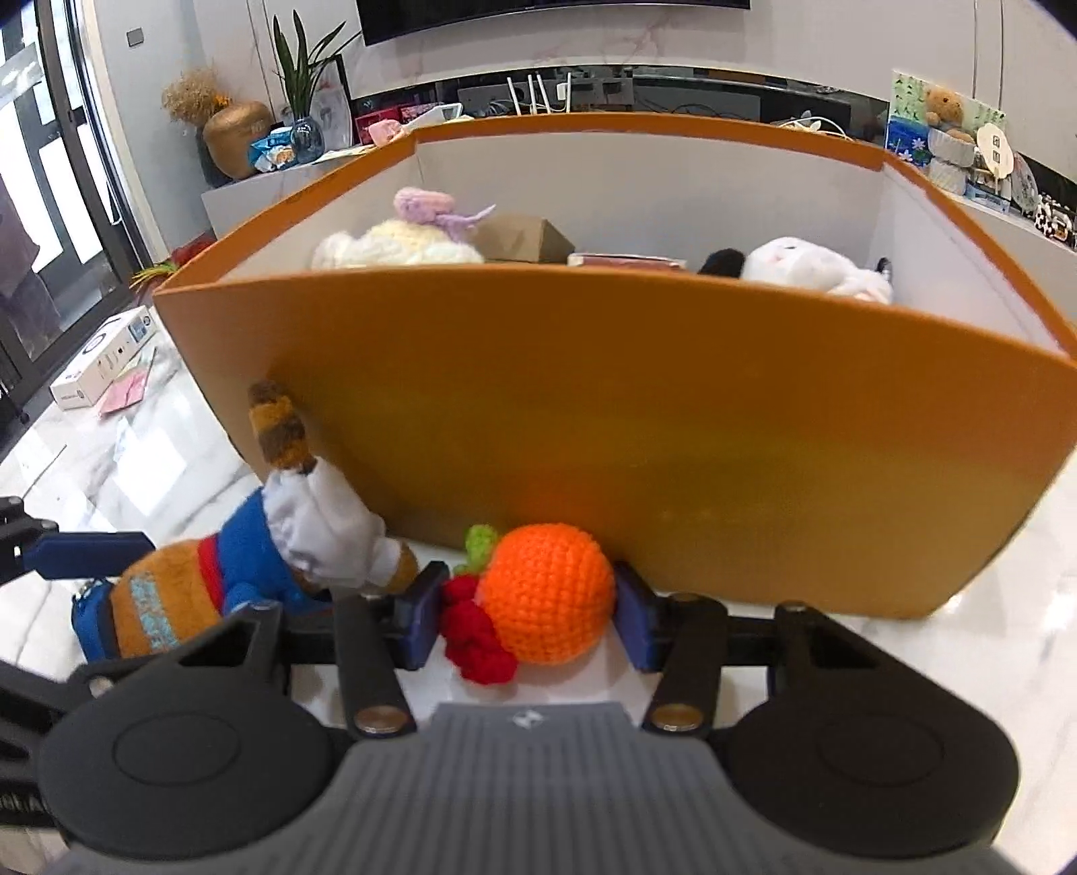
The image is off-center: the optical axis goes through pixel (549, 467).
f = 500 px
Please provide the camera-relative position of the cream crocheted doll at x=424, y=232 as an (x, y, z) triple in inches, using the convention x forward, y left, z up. (8.3, 2.0, 4.0)
